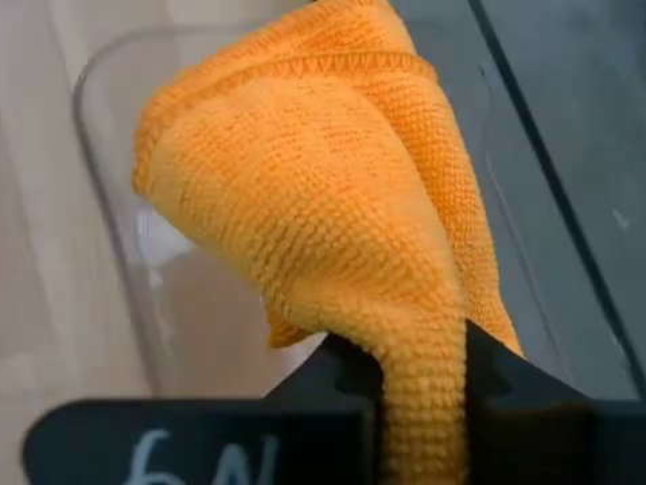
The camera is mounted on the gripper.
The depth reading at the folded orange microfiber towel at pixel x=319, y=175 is 3.4 inches.
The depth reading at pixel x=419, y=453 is 2.7 inches.
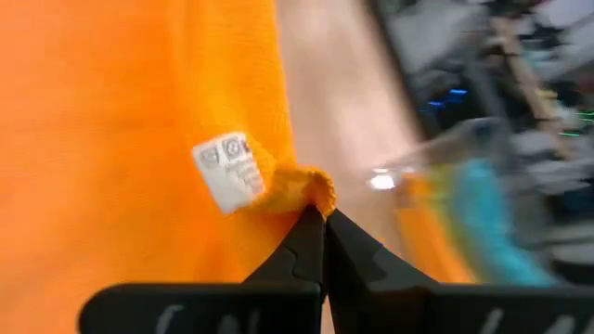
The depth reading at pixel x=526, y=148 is 90.9 inches.
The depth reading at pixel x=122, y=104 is 7.4 inches.
